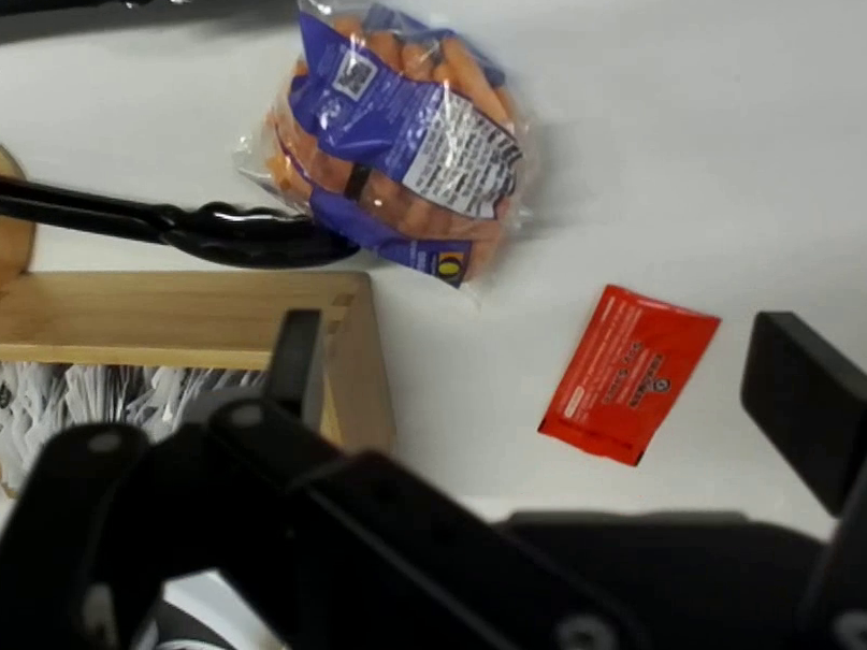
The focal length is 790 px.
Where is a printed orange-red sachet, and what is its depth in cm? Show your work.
Position in the image: (633, 375)
Edges: (576, 349), (677, 398)
Span in pixels = sqrt((677 - 576)^2 + (398 - 349)^2) = 112 px
Physical span: about 4.6 cm
Depth = focal length * physical span / span in pixels = 790 * 4.6 / 112 = 32.4 cm
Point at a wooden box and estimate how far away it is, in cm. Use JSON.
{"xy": [154, 302], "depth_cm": 33.4}
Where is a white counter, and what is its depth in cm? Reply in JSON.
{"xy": [820, 92], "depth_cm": 25.5}
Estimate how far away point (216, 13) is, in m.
0.29
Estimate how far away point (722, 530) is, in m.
0.10
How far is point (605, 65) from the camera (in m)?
0.27
